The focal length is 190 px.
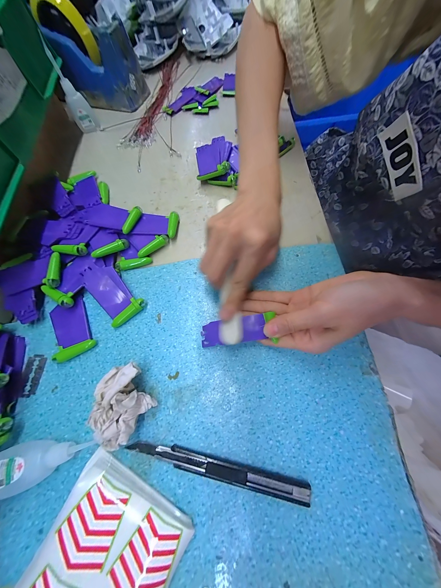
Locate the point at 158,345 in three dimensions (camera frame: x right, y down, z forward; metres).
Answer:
(-0.070, 0.057, 0.216)

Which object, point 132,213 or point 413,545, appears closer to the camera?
point 413,545

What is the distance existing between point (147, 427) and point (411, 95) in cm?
36.7

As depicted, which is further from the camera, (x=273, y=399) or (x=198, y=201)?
(x=198, y=201)

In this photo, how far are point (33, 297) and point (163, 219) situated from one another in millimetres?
179

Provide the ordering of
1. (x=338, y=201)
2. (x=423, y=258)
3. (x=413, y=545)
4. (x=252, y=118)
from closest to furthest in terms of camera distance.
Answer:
(x=413, y=545) → (x=252, y=118) → (x=423, y=258) → (x=338, y=201)

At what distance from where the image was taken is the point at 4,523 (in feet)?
0.544

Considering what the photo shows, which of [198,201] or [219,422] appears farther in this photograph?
[198,201]

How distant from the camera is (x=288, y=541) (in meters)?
0.156

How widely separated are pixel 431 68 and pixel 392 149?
0.052 m

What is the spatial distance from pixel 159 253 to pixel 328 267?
217 millimetres

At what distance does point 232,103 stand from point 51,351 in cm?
50.7

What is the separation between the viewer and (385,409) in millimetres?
185

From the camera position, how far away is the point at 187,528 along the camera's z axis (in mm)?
154

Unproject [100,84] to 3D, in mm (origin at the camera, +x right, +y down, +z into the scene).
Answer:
(-210, -368, 338)

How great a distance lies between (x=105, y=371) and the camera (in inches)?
8.19

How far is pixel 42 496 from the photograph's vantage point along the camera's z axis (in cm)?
17.2

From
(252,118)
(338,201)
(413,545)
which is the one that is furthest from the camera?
(338,201)

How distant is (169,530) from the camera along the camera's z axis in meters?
0.151

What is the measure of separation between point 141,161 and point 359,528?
50.0 centimetres

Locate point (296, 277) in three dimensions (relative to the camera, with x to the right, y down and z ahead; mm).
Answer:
(93, -20, 235)

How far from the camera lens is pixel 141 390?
0.657ft

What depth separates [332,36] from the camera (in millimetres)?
189
